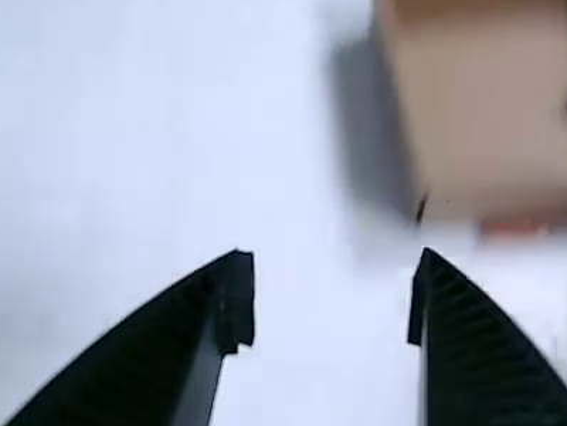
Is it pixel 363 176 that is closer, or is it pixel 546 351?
pixel 546 351

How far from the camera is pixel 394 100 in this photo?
0.323 m

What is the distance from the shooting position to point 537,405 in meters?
0.088

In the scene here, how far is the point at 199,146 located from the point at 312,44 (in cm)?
10.1

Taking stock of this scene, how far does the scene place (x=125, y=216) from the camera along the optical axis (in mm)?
353

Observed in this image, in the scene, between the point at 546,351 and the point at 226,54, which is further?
the point at 226,54

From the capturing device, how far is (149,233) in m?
0.347

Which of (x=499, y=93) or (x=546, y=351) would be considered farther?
(x=499, y=93)

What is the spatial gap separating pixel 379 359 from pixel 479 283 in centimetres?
6.3

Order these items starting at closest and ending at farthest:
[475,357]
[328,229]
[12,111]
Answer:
[475,357] → [328,229] → [12,111]

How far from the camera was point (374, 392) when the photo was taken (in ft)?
0.971

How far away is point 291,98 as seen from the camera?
0.382m

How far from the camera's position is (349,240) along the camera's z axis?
0.333 metres

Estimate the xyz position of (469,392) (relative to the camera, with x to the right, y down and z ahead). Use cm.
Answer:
(2.6, 2.5, 9.1)

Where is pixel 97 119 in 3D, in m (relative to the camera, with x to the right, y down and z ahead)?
(-0.114, -0.057, 0.388)

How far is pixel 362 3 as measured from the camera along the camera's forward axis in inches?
16.33

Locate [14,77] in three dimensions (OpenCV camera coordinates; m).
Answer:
(-0.174, -0.088, 0.411)

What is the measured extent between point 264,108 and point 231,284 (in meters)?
0.269

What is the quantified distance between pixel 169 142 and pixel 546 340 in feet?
0.741

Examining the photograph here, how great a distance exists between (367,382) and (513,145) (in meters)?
0.153

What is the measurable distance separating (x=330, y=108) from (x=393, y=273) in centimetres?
11.0

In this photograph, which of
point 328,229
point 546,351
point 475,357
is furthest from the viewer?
point 328,229

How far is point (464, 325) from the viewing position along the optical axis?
10.6 centimetres
